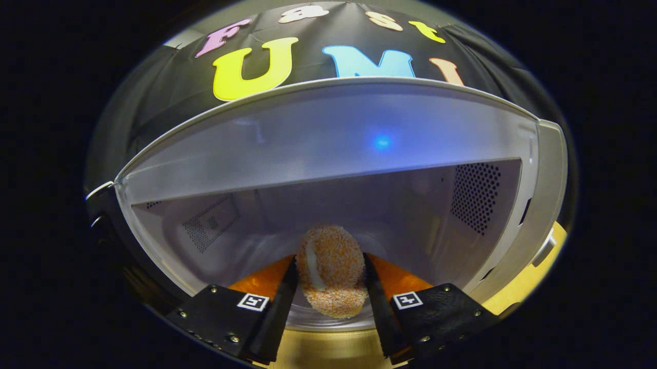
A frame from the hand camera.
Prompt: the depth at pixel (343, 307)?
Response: 9.1 centimetres from the camera.

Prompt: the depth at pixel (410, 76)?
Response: 39.5 centimetres from the camera.

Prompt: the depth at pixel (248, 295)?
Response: 6.0 centimetres from the camera.

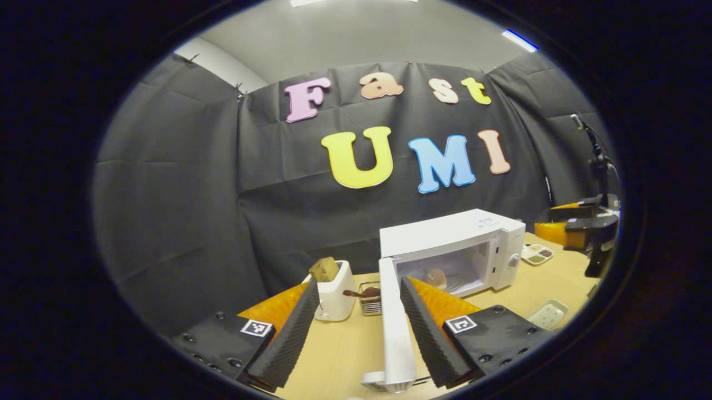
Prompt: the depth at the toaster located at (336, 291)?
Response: 45.1 centimetres from the camera.

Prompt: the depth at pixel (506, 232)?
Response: 35.4 centimetres from the camera.

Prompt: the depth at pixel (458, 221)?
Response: 56.2 centimetres from the camera.

